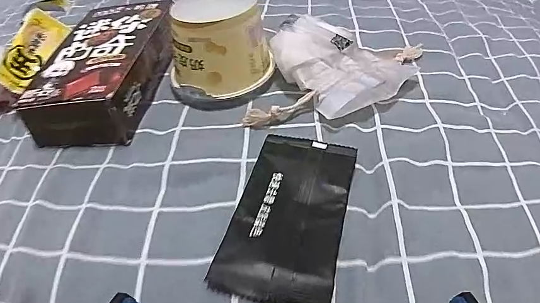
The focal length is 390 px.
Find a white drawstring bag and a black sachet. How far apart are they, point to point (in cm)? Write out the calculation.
White drawstring bag: pixel (321, 57), depth ≈ 27.4 cm
Black sachet: pixel (279, 247), depth ≈ 19.3 cm
Gap in the image plane ≈ 13.1 cm
Depth gap = 27.4 − 19.3 = 8.1 cm
Distance = √(gap in the image plane² + depth gap²) = √(13.1² + 8.1²) = 15.4 cm
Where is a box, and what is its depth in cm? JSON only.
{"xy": [97, 85], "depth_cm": 22.9}
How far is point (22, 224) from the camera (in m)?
0.203
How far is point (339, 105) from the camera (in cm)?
25.9
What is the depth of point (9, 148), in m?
0.259
